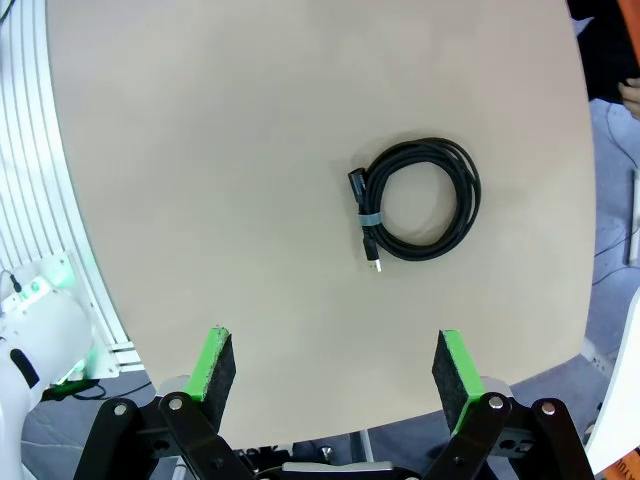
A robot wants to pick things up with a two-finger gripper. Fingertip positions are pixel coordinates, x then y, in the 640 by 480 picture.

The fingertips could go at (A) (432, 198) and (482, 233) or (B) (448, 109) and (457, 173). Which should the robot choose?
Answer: A

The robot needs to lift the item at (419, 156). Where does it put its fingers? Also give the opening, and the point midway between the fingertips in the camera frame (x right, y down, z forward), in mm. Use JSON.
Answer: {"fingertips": [[444, 194], [482, 185]], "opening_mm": 45, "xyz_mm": [144, -58, 348]}

